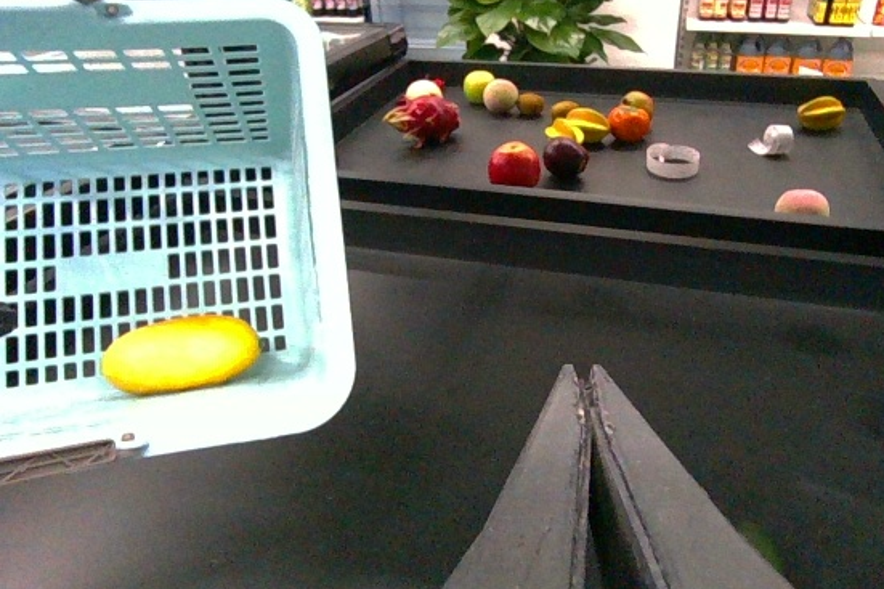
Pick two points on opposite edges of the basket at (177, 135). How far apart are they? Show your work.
Actual span ~ 28.2 cm
Opposite edges: (178, 0), (178, 451)
Span in the image = 451 - 0 = 451 px
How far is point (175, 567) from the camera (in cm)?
54.4
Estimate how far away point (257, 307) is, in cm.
56.1
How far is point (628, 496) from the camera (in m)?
0.073
